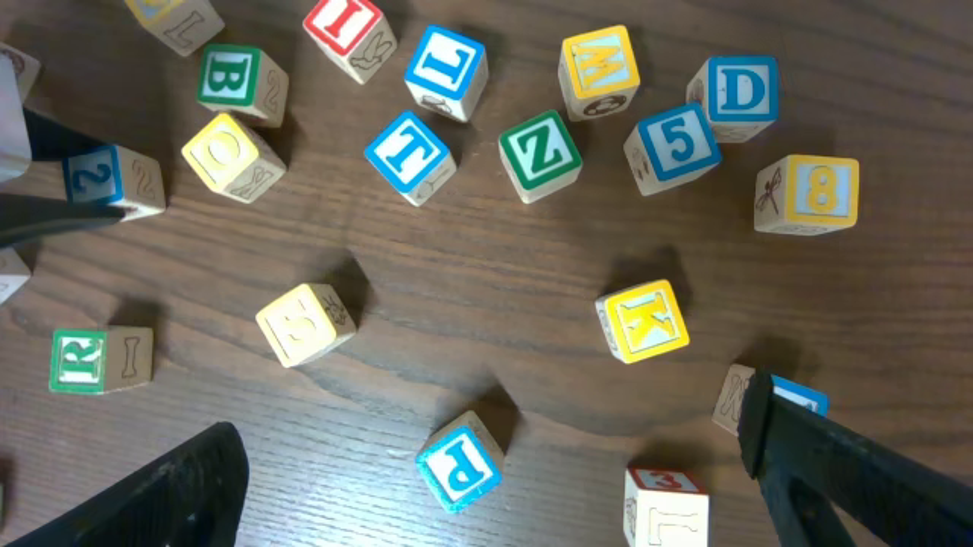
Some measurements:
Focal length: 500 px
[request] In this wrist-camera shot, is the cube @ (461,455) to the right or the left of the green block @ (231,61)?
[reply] right
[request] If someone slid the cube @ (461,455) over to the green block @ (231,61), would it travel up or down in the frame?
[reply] up
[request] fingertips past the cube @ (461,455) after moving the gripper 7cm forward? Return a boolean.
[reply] false
